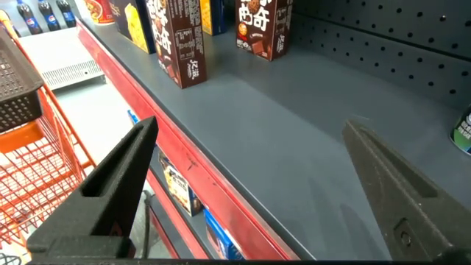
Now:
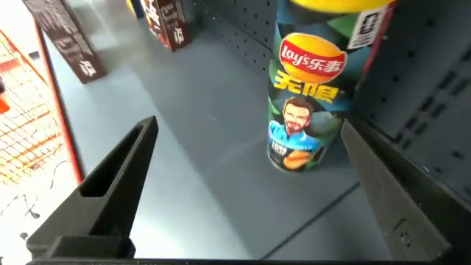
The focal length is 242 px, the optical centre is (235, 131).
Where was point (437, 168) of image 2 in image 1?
out of view
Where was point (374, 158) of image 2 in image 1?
on the gripper
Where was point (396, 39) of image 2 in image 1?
out of view
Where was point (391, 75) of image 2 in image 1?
out of view
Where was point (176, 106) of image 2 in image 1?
[299, 109]
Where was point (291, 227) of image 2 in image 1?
out of view
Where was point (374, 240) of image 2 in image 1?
out of view
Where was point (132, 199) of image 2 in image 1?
on the gripper
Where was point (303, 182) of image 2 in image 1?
out of view
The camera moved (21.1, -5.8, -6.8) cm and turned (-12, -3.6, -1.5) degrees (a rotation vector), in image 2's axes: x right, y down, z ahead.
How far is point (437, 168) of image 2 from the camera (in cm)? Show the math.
In image 1: out of view, so can't triangulate
Depth by eye ≈ 21.7 cm
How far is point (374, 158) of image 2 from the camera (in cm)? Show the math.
In image 1: it moves with the camera, so can't triangulate
Depth by eye ≈ 9.2 cm
